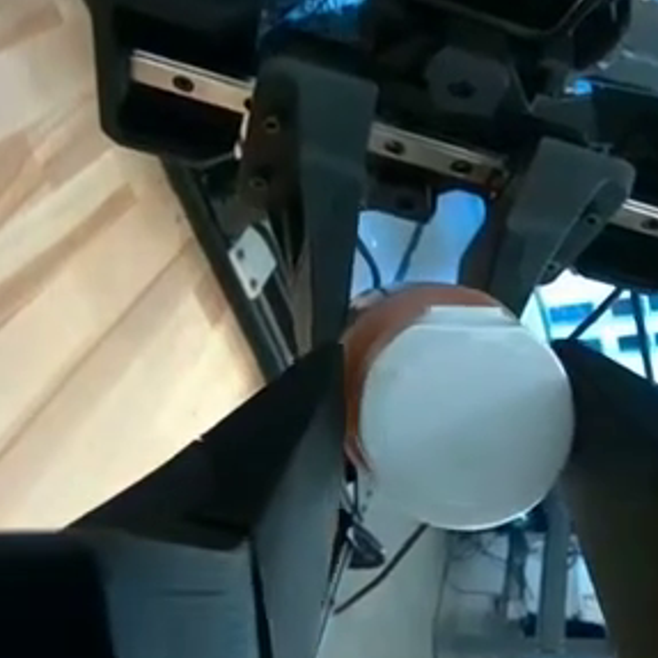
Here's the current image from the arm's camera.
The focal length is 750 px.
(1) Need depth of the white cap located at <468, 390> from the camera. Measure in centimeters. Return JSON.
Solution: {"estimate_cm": 9.3}
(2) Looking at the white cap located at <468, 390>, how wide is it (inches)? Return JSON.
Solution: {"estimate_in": 1.0}
